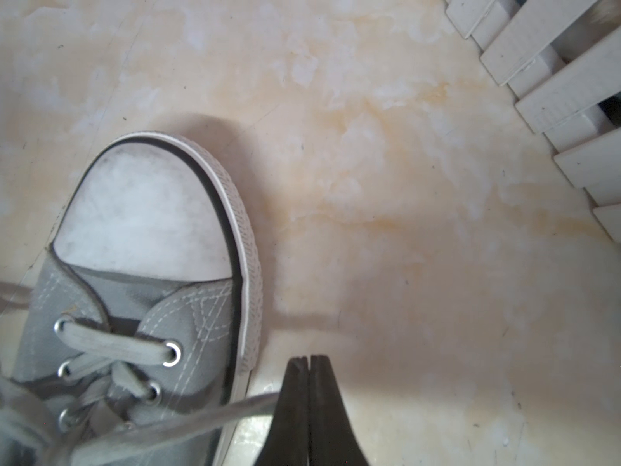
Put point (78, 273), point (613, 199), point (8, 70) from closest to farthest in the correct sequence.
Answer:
point (78, 273)
point (613, 199)
point (8, 70)

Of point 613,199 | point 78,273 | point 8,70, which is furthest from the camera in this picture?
point 8,70

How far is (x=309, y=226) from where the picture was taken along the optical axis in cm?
13.9

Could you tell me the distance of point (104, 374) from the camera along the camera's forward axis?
3.76 inches

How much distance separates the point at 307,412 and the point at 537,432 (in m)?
0.132

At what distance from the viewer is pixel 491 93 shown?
14.3 cm

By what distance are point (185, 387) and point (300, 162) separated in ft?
0.357

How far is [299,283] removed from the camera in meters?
0.136

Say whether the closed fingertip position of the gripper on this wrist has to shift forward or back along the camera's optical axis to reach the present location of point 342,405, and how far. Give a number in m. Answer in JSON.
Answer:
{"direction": "back", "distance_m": 0.021}

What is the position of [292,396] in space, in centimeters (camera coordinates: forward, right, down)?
(7.7, -0.5, 4.4)

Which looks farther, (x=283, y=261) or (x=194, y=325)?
(x=283, y=261)

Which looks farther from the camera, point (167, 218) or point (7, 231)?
point (7, 231)

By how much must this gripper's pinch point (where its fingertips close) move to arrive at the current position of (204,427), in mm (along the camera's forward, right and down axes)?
(0, -38, 17)

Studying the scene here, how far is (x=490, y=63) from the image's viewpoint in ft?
0.444

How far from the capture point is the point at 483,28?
13.2cm

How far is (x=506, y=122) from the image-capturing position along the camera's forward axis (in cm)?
14.2

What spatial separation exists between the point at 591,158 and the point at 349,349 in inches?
5.36

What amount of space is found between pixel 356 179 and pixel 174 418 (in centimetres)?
12.6

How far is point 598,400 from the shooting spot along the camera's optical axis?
13.0 centimetres

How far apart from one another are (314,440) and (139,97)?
0.177 m

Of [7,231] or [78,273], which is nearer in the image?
[78,273]

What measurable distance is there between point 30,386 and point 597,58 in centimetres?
23.5

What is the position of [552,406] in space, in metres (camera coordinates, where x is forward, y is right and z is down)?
(0.130, 0.117, 0.078)

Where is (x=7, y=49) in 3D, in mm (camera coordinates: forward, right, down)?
(151, -182, -102)

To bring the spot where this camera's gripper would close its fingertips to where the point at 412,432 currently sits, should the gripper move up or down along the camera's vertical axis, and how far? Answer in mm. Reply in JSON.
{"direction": "down", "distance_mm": 41}

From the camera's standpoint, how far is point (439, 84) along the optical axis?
14.5 centimetres

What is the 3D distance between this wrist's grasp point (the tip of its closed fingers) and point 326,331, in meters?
0.039
